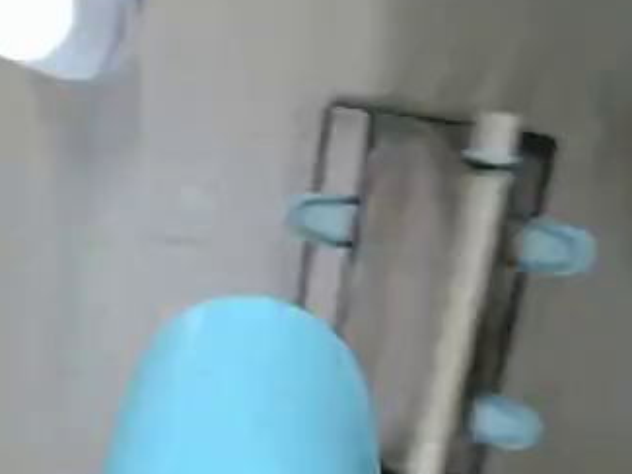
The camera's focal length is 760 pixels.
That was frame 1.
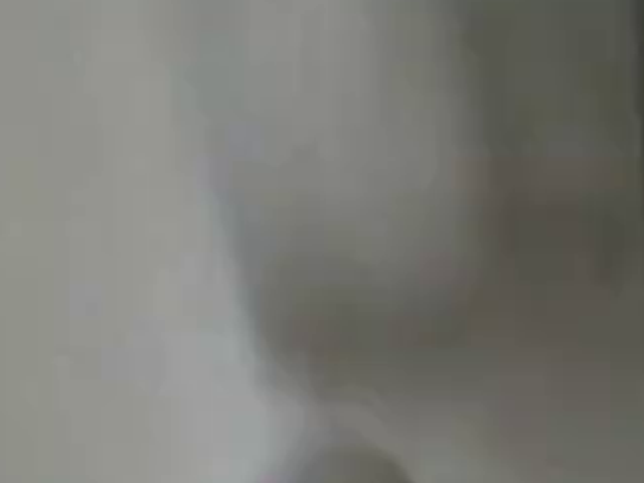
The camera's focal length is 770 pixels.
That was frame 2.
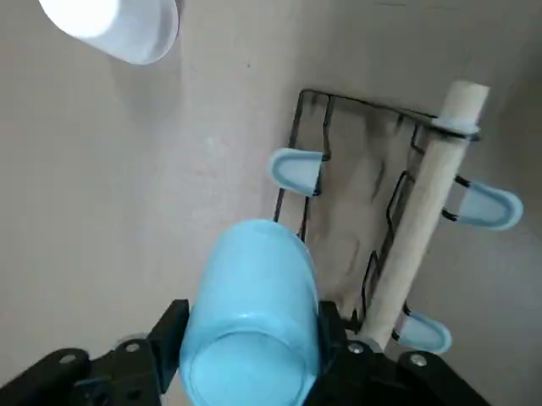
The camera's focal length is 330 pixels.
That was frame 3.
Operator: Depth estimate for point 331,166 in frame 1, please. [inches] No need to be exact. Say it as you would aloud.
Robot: Eighteen inches
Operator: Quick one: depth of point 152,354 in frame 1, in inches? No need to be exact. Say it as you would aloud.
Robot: Seven inches
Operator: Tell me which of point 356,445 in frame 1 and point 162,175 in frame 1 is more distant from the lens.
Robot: Point 162,175 in frame 1
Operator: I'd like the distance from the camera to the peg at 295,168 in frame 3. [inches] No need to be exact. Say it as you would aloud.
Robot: Six inches
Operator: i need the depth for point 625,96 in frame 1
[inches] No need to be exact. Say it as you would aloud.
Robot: Seventeen inches
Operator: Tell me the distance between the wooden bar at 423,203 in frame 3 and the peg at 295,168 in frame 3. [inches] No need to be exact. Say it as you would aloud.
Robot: Two inches
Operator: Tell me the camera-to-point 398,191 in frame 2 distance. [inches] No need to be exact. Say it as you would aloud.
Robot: Nine inches
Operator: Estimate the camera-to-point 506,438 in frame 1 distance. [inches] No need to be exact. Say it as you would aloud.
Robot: Twelve inches
